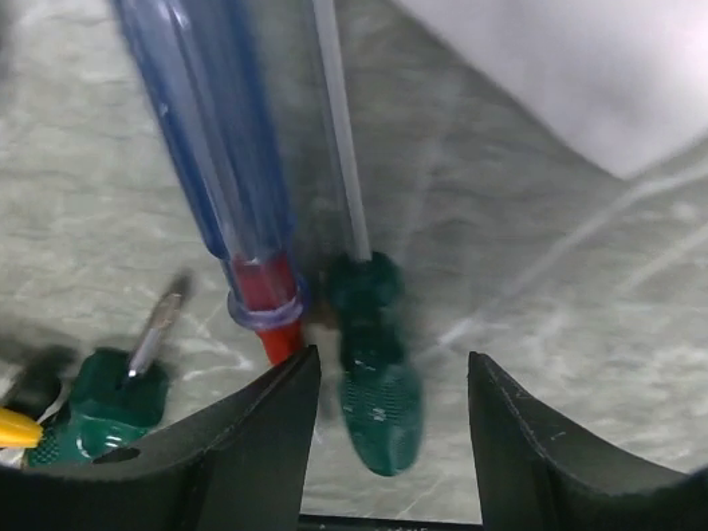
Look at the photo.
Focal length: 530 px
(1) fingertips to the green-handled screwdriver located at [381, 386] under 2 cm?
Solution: Yep.
